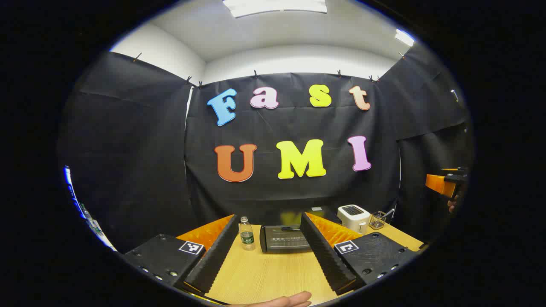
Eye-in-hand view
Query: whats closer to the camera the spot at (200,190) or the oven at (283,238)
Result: oven at (283,238)
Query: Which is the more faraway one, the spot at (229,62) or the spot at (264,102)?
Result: spot at (229,62)
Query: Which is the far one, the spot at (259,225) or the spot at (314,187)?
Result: spot at (314,187)
